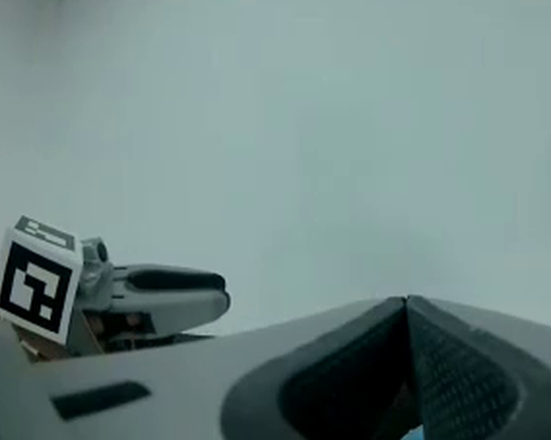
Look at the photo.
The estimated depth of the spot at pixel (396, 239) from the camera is 77.7 centimeters.
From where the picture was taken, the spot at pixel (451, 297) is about 73.0 centimeters away.
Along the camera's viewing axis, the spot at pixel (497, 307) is 66.9 centimeters out.
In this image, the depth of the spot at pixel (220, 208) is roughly 104.0 centimeters.
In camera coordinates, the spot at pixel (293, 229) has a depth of 92.1 centimeters.
